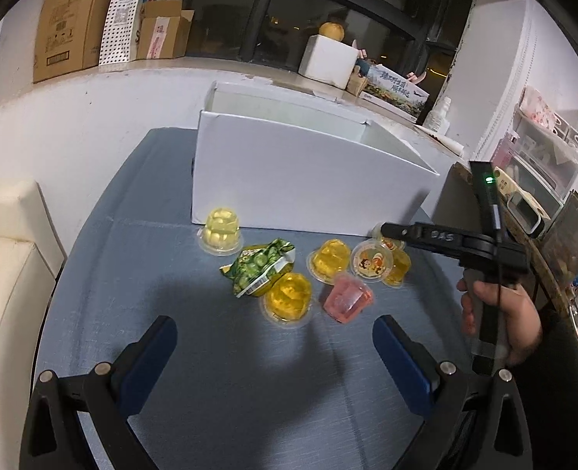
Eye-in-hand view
Where along the depth axis is the surface at x=278, y=344, counting from the camera?
The surface at x=278, y=344 sits about 17.1 centimeters away.
Can you tell if the surface at x=206, y=279 is closer to the camera than the surface at x=445, y=154?
yep
How much is the distance from the surface at x=445, y=154 to the surface at x=206, y=279?
Looks like 73.3 centimeters.
quick check: the surface at x=119, y=146 or the surface at x=378, y=428 closer to cam?
The closer one is the surface at x=378, y=428.
Seen from the camera, which is farther off, the surface at x=274, y=304 or the surface at x=284, y=212?
That's the surface at x=284, y=212.
How far from the surface at x=274, y=304 is the surface at x=278, y=344?
Roughly 3.3 centimeters.
